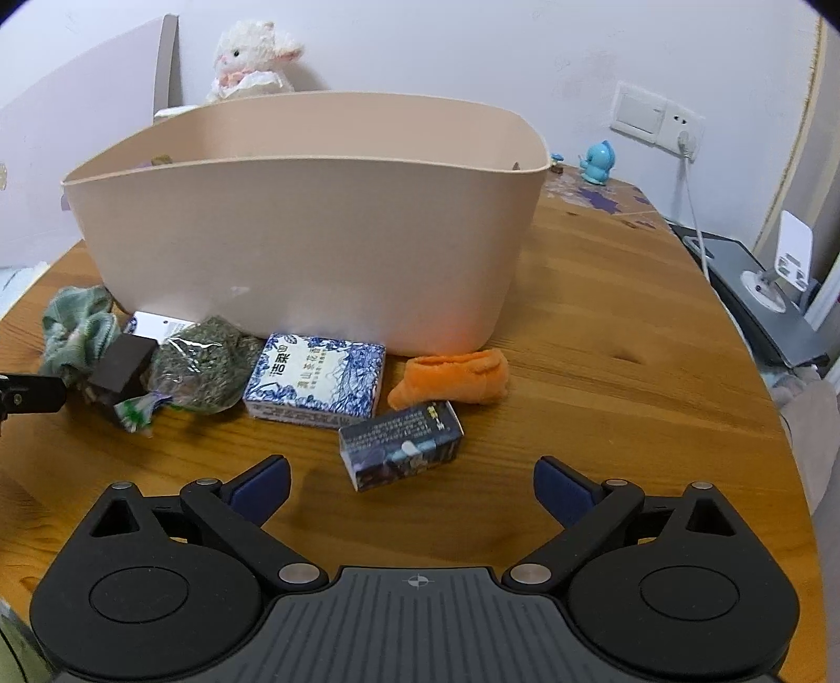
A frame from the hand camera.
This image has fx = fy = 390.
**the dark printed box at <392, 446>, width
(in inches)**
1.1 in

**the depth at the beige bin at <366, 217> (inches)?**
5.8 in

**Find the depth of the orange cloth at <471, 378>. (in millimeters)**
180 mm

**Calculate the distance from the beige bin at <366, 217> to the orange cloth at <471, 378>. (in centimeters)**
8.5 cm

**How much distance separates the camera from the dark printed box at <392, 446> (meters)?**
0.160 m

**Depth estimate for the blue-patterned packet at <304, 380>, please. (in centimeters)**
18.0 cm

